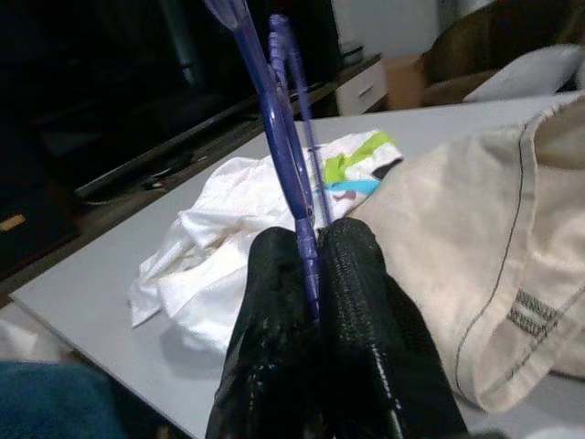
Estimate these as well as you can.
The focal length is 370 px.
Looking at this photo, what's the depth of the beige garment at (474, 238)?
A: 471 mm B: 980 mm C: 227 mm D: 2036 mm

C

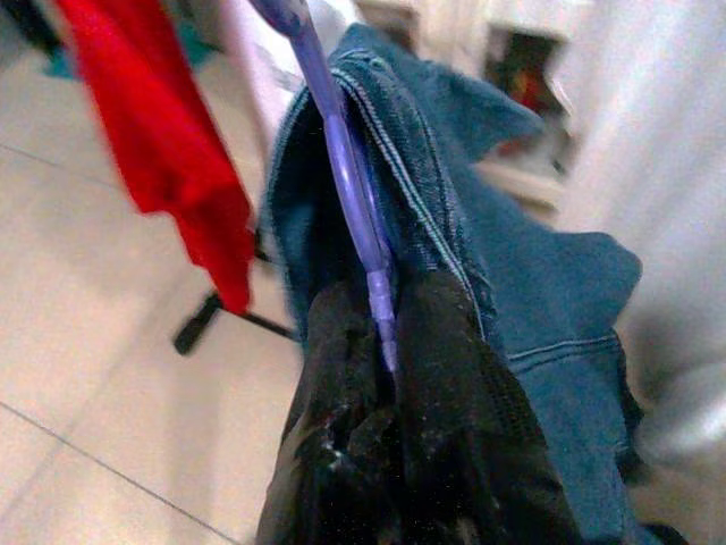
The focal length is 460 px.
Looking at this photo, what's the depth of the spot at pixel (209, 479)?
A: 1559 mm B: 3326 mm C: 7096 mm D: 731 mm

D

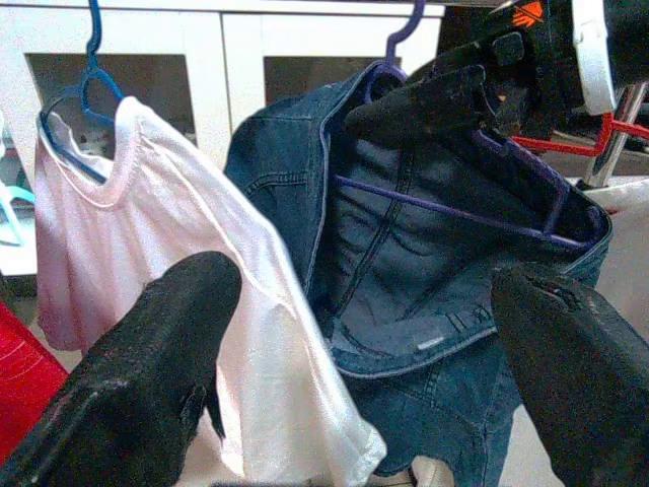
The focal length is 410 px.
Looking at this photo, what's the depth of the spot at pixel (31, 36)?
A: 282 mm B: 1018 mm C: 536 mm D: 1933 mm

C

